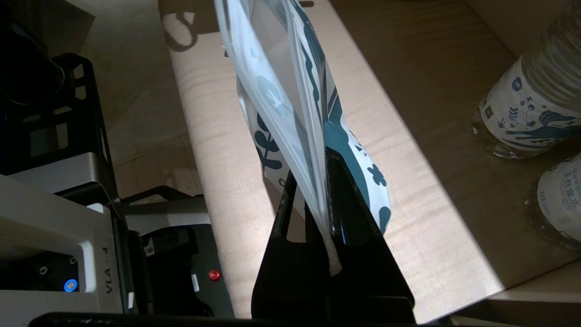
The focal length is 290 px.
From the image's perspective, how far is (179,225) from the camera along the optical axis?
768mm

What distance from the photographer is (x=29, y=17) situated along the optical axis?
1377 mm

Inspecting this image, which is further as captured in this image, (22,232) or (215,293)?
(215,293)

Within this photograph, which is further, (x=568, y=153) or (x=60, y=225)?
(x=60, y=225)

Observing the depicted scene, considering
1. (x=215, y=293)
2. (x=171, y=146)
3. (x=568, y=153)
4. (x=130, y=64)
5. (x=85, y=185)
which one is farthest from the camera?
(x=130, y=64)

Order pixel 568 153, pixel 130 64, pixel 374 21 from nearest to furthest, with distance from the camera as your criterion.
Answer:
pixel 568 153 < pixel 374 21 < pixel 130 64

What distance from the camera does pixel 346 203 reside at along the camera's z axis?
0.293 feet

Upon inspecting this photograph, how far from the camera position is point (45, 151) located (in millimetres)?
454

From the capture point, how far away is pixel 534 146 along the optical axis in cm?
23.9

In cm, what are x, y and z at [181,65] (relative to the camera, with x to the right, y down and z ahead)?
(-13.0, -11.4, 34.0)

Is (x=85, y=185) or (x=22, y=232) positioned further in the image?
(x=85, y=185)

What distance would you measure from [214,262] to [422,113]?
2.031 ft

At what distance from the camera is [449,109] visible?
295 mm

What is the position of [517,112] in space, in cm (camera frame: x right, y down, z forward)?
(17.2, -3.9, 22.3)

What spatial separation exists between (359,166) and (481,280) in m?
0.181

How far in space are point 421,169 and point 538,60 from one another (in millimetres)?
115

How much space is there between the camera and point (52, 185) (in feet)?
1.378

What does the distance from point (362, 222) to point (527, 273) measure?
0.234 metres

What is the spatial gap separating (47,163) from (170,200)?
1.249ft

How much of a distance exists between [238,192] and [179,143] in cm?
95.5

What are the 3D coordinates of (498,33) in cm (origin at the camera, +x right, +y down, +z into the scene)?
(23.0, -14.6, 32.7)

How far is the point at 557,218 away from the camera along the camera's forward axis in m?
0.216

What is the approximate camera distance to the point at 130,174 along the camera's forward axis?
110.5 cm
